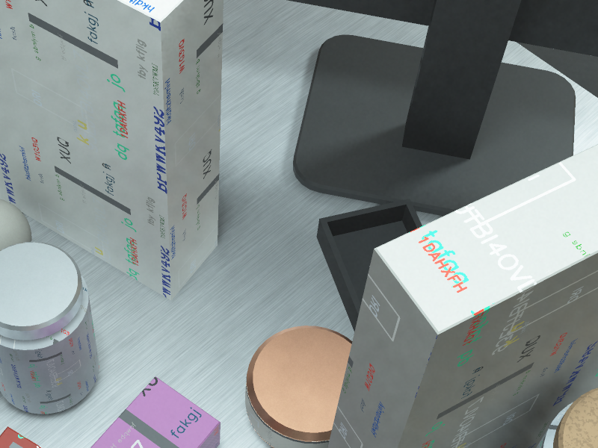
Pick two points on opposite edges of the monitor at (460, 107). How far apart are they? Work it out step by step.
Physical size ≈ 22.6 cm
Edge pixels: (305, 107), (575, 107)
Size in pixels = 575 - 305 = 270 px
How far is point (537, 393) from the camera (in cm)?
62.5
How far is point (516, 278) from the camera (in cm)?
48.2
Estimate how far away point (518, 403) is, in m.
0.62
